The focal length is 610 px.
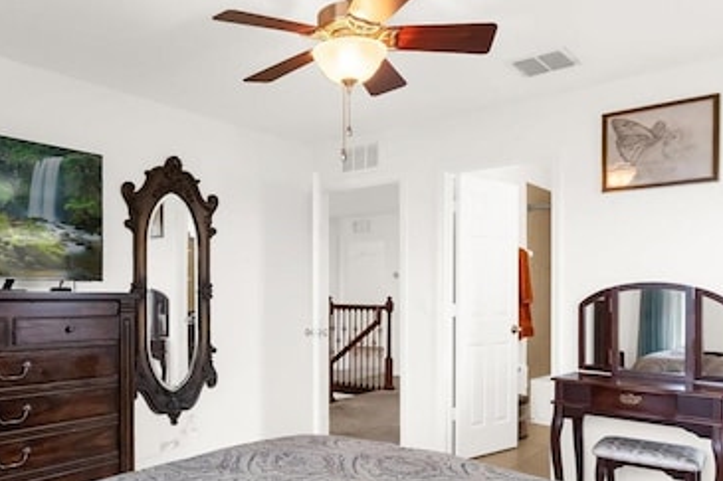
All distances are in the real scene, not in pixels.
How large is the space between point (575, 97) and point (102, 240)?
2.91 m

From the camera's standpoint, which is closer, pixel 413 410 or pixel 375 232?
pixel 413 410

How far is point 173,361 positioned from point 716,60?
3504 millimetres

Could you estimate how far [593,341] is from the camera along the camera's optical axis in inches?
144

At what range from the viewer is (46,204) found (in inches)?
121

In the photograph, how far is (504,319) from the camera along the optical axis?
196 inches

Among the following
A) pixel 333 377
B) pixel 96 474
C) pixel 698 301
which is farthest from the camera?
pixel 333 377

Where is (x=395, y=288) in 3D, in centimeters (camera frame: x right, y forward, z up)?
(47, 930, -75)

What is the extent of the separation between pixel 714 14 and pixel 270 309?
317 centimetres

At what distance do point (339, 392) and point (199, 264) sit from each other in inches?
167

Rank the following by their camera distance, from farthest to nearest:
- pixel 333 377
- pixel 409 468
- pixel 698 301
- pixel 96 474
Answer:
pixel 333 377 > pixel 698 301 > pixel 96 474 > pixel 409 468

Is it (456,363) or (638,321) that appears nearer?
(638,321)

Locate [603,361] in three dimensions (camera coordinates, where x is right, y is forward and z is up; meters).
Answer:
(1.36, 3.60, -0.70)

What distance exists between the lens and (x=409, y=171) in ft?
15.0

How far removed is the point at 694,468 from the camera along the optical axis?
9.80 ft

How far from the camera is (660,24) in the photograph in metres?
3.03

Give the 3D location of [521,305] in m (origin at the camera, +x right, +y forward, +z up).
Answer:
(1.32, 5.24, -0.57)

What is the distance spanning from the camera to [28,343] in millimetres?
2555

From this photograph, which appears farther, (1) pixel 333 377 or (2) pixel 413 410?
(1) pixel 333 377

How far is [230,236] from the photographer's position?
4.35 meters

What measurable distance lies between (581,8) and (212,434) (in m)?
3.28

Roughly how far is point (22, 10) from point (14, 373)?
5.17 feet

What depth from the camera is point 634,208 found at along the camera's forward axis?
3.65 metres
